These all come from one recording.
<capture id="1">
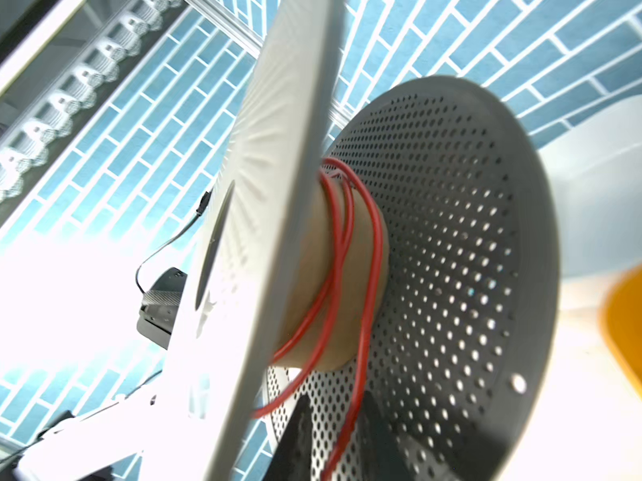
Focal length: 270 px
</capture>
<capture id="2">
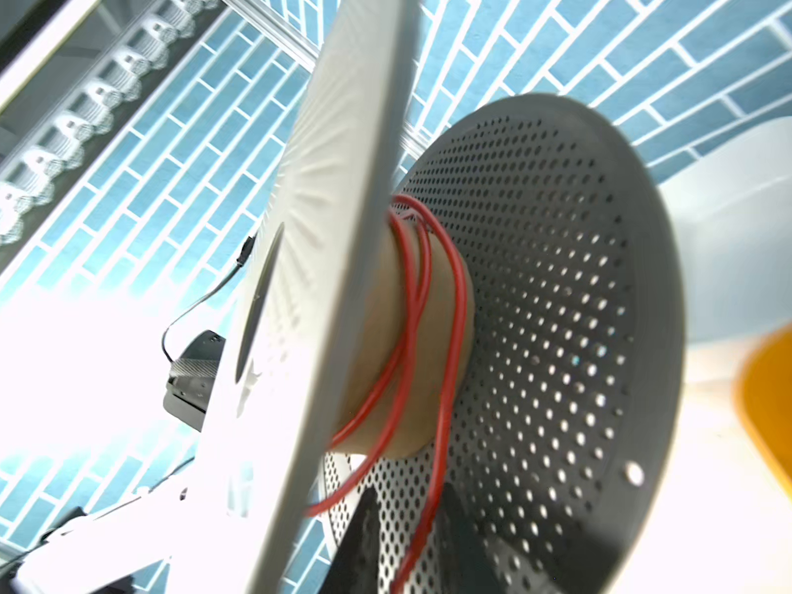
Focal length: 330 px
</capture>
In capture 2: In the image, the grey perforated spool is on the right.
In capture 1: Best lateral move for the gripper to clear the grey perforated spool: left.
